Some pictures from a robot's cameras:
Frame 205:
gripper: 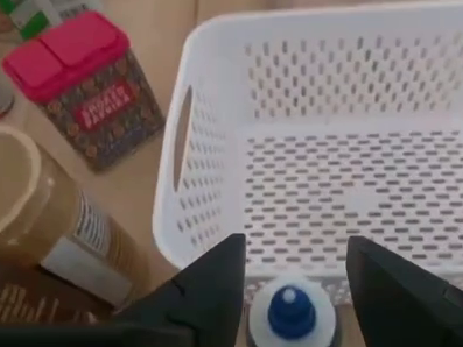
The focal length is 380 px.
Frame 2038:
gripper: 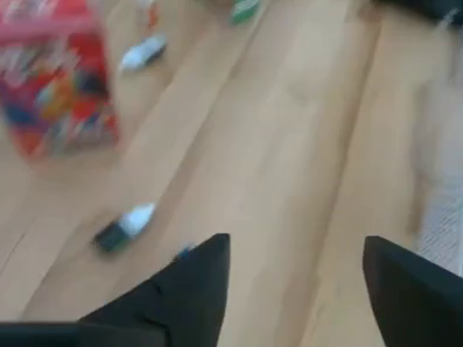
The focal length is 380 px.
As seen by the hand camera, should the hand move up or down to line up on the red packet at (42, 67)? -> To face the red packet at (42, 67) head-on, the arm should shift in its camera frame up.
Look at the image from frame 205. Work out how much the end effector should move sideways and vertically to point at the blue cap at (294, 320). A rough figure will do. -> For a straight-on approach to the blue cap at (294, 320), shift the end effector 0 centimeters left and 2 centimeters down.
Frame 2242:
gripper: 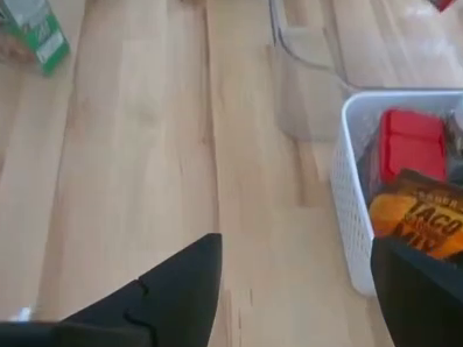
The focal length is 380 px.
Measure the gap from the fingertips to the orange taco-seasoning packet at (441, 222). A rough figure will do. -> The orange taco-seasoning packet at (441, 222) is located 17 centimeters from the end effector's fingertips.
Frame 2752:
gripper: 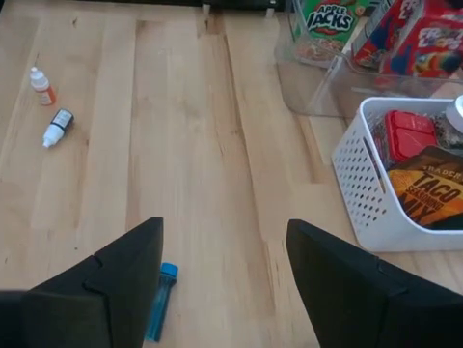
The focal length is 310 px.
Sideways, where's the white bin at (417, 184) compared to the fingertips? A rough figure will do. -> The side offset from the fingertips to the white bin at (417, 184) works out to 19 centimeters right.
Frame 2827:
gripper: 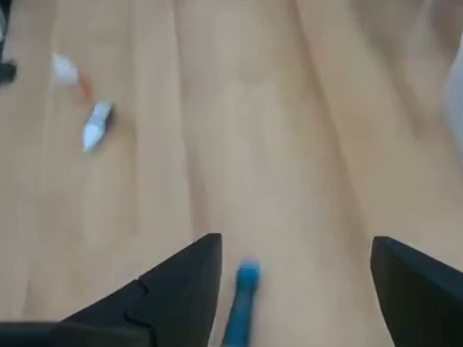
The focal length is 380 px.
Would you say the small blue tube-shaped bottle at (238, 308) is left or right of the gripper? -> Horizontally, the small blue tube-shaped bottle at (238, 308) is offset from the gripper to the left.
